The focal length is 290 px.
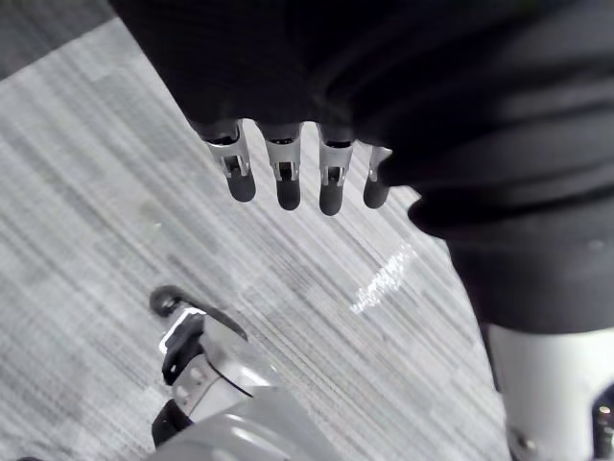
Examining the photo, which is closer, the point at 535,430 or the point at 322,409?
the point at 535,430

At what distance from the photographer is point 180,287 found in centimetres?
54.8

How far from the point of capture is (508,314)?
0.074 meters

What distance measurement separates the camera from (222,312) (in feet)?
1.844

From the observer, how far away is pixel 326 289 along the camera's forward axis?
24.32 inches

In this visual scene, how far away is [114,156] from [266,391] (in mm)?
507

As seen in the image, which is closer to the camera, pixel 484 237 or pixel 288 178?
pixel 484 237

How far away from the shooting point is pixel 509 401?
3.54 inches

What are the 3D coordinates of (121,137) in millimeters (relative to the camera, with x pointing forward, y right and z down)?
(534, -357, -191)

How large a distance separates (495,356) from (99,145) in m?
0.657

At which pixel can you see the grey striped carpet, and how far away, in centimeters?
(97,212), 51.9 centimeters

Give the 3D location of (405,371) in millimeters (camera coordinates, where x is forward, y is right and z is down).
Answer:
(639, 199, 286)

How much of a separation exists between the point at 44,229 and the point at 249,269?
0.355m

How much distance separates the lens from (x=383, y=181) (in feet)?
0.264

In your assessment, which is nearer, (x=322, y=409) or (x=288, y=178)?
(x=288, y=178)

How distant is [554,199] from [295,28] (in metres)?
0.059

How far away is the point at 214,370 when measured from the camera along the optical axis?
0.286m

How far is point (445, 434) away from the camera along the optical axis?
65.0 centimetres
